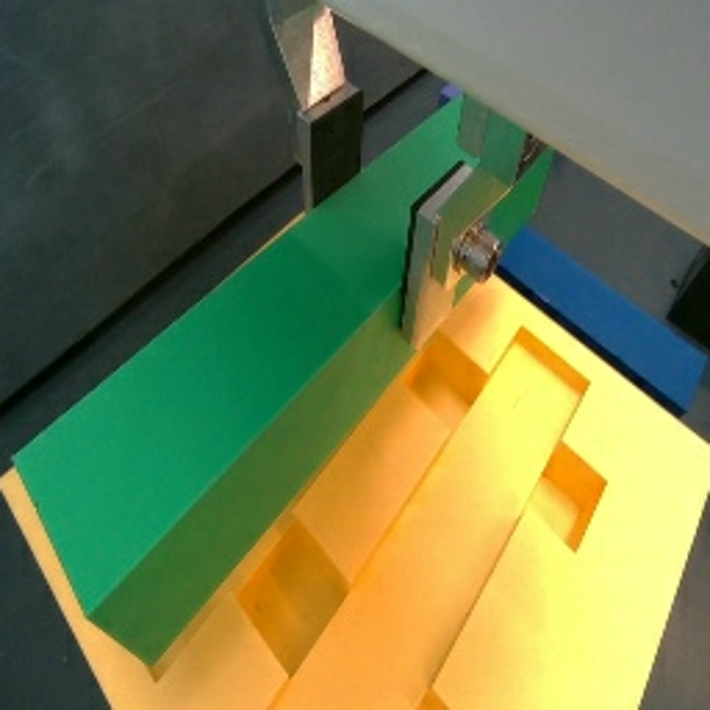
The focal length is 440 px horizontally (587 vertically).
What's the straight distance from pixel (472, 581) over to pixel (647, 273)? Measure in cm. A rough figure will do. 26 centimeters
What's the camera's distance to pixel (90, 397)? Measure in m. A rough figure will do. 0.10 meters
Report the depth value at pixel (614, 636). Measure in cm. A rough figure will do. 16 centimeters
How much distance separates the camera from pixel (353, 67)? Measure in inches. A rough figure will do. 15 inches
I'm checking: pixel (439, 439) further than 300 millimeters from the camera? no
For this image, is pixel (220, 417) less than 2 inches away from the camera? no
